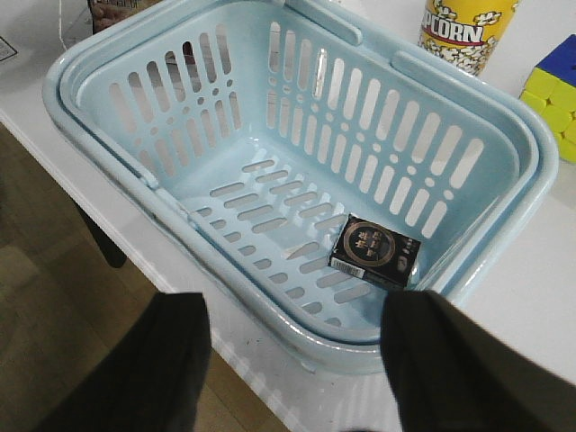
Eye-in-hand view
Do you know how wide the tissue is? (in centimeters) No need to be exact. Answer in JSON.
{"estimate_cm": 7}
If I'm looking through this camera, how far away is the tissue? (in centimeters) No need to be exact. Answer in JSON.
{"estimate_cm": 41}
